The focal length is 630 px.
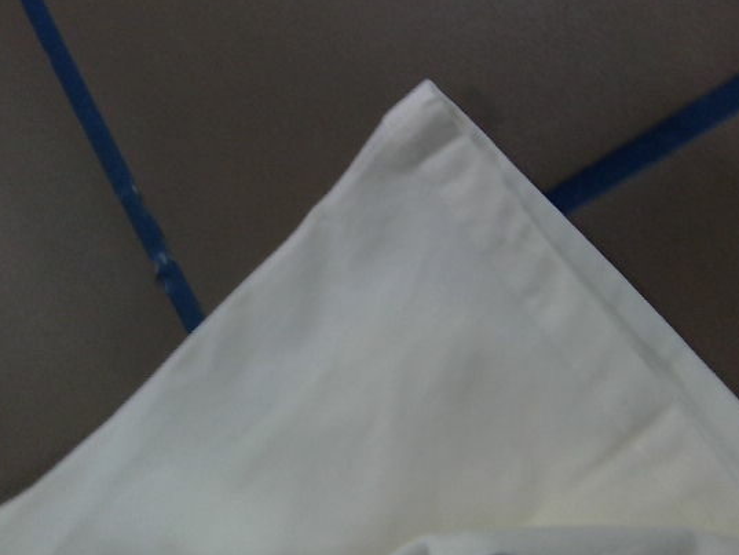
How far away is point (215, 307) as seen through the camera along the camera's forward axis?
0.257 metres

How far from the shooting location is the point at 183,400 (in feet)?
0.855

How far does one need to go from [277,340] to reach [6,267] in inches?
5.79

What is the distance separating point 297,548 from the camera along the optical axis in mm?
235

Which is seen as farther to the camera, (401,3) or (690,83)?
(401,3)

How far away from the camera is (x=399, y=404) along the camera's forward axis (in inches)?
8.94

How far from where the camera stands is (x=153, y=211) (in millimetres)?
272

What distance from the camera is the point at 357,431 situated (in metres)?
0.233

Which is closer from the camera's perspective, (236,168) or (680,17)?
(680,17)

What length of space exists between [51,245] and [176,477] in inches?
4.70

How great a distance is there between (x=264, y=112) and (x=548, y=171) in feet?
0.370

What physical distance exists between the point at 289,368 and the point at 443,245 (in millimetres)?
75

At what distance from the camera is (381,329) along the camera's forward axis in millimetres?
230

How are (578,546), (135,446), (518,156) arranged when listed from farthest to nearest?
(135,446), (518,156), (578,546)

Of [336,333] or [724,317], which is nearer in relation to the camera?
[724,317]

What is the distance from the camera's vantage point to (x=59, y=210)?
28.8 centimetres

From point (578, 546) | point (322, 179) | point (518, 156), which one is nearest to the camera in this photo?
point (578, 546)

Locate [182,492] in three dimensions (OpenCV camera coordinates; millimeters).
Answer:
(-74, 85, 257)

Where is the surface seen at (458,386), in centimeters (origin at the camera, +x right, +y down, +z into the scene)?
(3.1, 3.8, 22.1)

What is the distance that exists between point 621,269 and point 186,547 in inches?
7.67

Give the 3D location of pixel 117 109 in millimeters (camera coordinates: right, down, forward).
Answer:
(-110, -74, 278)

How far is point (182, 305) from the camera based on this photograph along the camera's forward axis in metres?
0.264

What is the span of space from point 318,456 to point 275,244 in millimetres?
82
